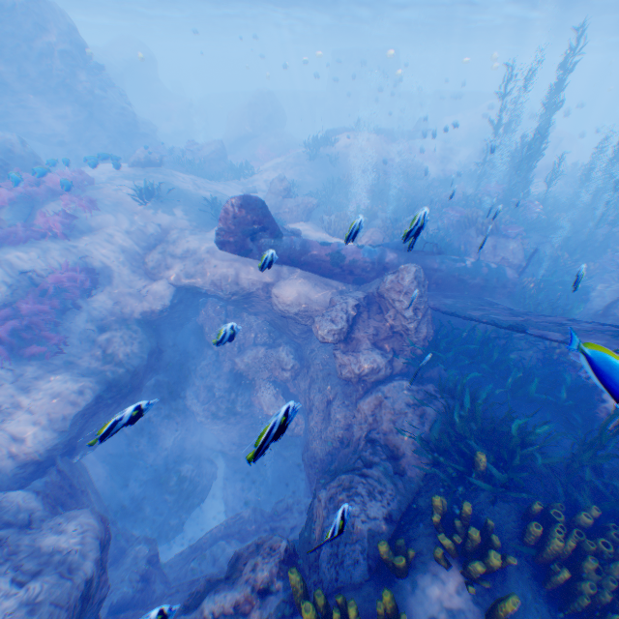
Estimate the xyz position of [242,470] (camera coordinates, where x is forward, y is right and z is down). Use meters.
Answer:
(15.48, -3.36, 8.05)

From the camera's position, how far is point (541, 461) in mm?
5656

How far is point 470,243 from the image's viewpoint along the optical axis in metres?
14.0

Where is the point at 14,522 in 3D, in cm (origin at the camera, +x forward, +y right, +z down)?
(596, -568, 411)

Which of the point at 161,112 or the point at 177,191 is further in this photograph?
the point at 161,112

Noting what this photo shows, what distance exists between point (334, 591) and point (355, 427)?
3453 mm

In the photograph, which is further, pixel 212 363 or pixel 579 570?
pixel 212 363

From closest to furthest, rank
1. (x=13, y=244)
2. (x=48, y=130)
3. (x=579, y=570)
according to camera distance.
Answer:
(x=579, y=570)
(x=13, y=244)
(x=48, y=130)

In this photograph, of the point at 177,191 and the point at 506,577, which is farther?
the point at 177,191

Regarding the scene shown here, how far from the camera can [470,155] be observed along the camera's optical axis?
32.3 m

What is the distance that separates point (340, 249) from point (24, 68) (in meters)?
21.1

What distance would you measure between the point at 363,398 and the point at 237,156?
30.6 metres

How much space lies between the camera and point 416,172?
25.8 metres

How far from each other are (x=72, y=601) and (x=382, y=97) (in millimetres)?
52366

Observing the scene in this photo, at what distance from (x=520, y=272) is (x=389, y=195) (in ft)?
39.2

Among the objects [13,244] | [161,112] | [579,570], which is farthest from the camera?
[161,112]

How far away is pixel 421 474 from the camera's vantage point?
243 inches

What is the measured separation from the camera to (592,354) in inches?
81.1

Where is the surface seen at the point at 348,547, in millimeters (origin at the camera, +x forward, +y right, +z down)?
(4914, 622, 3785)

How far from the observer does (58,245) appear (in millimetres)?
11438

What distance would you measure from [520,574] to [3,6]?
28865 mm

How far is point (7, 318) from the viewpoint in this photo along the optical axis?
368 inches

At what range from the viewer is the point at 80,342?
10.2 meters
